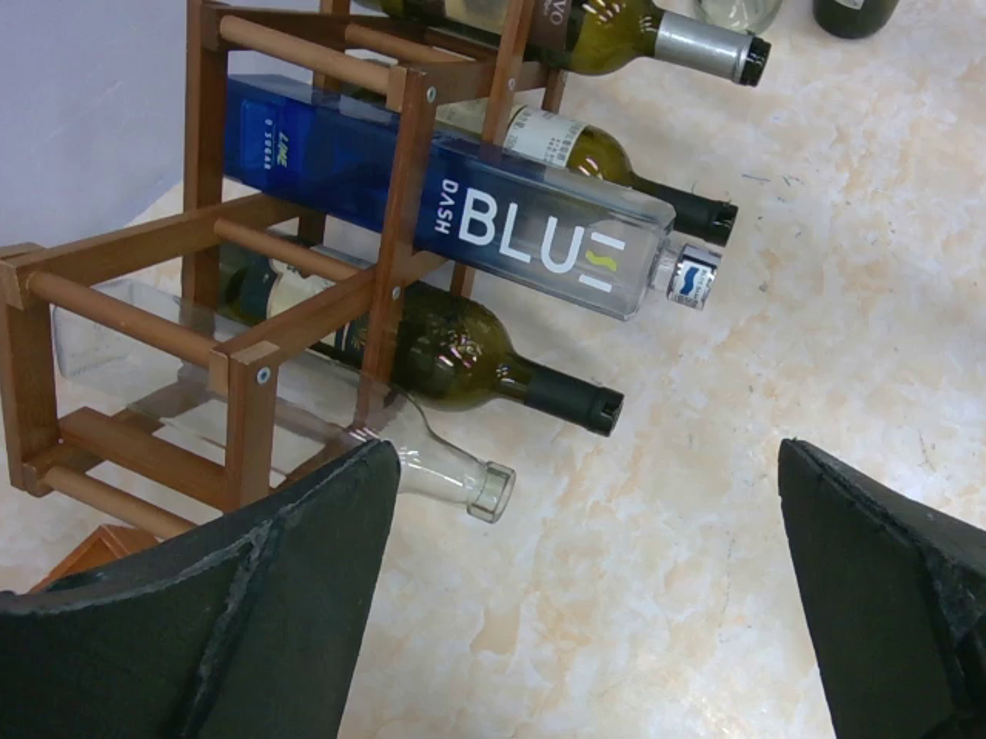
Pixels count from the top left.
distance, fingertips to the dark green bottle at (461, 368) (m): 0.270
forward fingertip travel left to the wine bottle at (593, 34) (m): 0.345
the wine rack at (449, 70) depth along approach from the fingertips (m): 0.257
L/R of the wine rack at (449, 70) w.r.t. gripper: left
